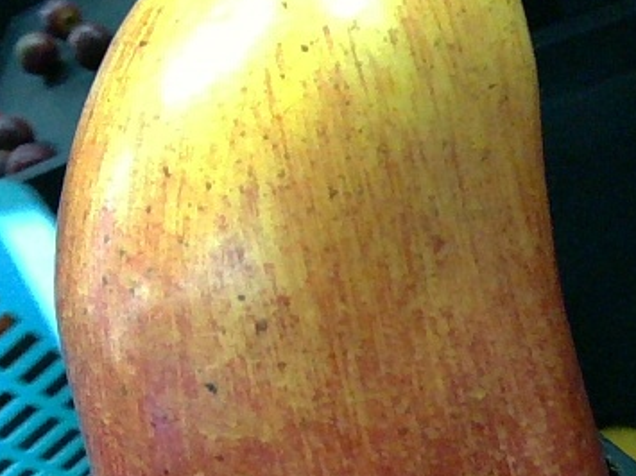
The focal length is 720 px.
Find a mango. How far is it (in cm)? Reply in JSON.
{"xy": [330, 306], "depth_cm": 6.2}
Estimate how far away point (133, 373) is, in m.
0.066
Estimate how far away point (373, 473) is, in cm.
6.3
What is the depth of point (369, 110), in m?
0.063
